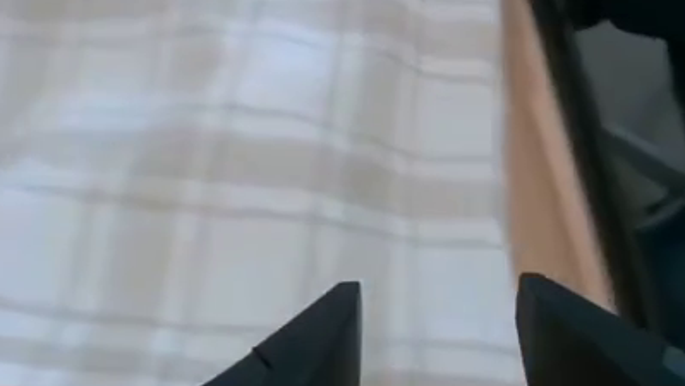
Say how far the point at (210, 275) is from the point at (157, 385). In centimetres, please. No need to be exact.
4
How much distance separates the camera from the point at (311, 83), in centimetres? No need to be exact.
24
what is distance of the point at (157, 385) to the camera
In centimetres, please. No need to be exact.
19
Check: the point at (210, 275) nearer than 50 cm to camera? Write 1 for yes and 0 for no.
1
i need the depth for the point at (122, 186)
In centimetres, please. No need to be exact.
22
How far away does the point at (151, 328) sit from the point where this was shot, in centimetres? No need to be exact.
20
